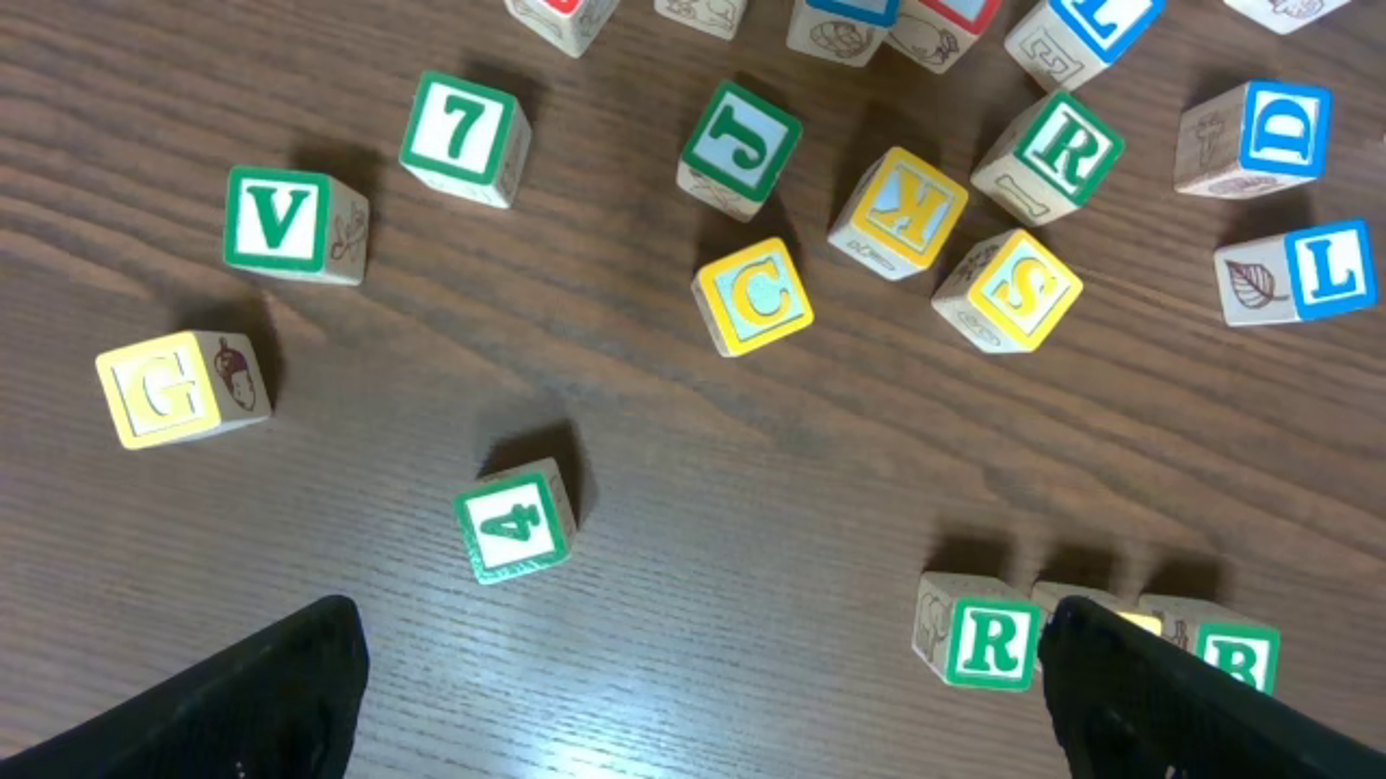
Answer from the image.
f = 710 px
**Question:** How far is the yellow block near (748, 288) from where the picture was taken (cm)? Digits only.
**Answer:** 22.2

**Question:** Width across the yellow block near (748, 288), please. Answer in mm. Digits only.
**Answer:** 32

